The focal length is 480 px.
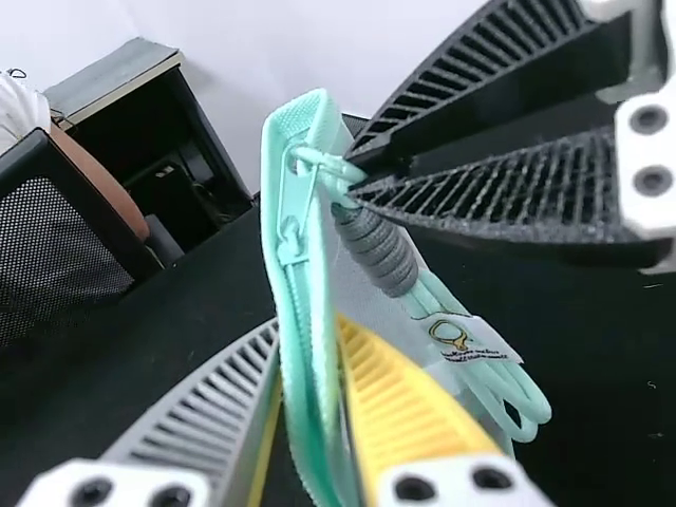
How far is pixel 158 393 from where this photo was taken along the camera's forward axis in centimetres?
40.2

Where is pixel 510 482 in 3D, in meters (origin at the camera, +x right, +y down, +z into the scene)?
(0.028, 0.035, 0.073)

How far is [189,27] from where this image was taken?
170.5cm

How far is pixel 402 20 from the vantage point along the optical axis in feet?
3.536

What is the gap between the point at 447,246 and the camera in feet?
1.325

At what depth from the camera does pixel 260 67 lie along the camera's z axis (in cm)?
173.4

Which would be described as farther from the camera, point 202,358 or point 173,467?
point 202,358

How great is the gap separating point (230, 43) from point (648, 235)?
1805mm

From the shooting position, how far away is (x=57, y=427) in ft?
1.376

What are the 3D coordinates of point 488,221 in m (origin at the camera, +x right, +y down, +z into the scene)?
(0.036, -0.006, 0.107)

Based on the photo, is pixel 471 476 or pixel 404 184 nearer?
pixel 471 476

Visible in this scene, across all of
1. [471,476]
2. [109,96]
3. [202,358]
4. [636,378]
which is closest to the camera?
[471,476]

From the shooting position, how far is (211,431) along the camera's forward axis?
0.088m

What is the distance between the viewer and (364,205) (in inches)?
5.33

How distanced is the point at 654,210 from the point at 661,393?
9.12 inches

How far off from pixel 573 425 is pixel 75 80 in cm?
190.8

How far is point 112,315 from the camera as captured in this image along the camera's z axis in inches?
20.17

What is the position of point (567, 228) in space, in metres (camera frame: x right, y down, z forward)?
(0.048, -0.004, 0.096)

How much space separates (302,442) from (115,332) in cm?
43.8

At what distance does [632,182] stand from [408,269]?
0.079m

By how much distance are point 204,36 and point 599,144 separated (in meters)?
1.840

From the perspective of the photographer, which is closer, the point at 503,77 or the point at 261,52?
the point at 503,77

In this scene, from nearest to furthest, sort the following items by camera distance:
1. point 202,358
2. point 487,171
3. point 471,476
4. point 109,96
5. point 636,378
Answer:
1. point 471,476
2. point 487,171
3. point 636,378
4. point 202,358
5. point 109,96
